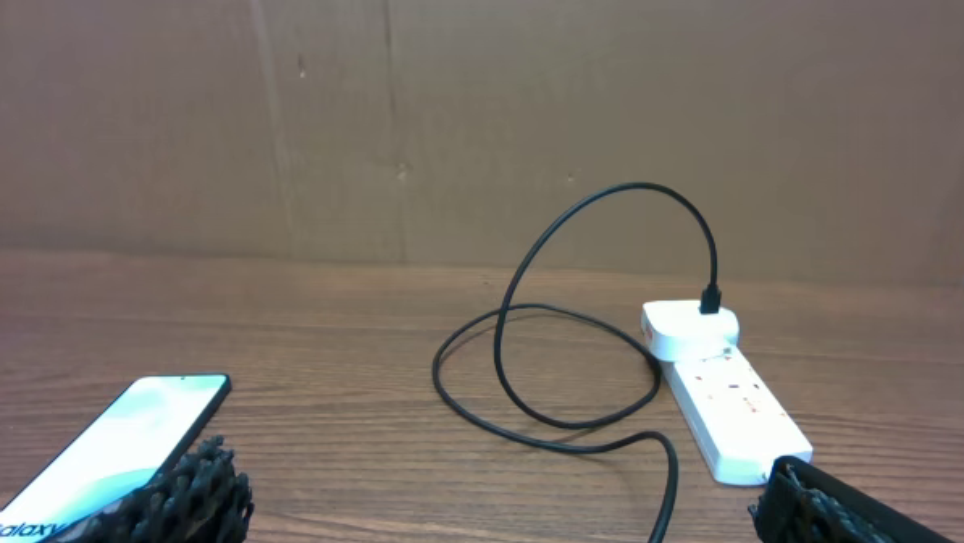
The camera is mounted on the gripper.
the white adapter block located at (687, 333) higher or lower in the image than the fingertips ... higher
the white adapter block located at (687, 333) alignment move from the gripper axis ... right by 5 in; down by 5 in
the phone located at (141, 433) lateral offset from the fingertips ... left by 10 in
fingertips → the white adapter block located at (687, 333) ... 13 in
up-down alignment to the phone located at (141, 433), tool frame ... down by 7 in
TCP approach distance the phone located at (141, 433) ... 8 in
